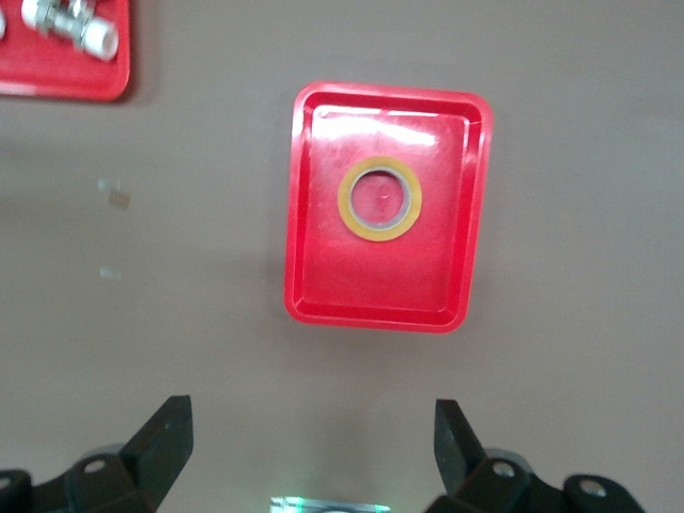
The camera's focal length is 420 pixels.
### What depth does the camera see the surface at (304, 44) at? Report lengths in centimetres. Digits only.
55.6

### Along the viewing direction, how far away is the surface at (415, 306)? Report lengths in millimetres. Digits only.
619

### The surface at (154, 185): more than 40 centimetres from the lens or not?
yep

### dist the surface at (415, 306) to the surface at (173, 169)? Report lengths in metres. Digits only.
0.404

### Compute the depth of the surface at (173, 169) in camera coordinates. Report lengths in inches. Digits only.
23.3

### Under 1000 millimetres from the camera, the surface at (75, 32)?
yep

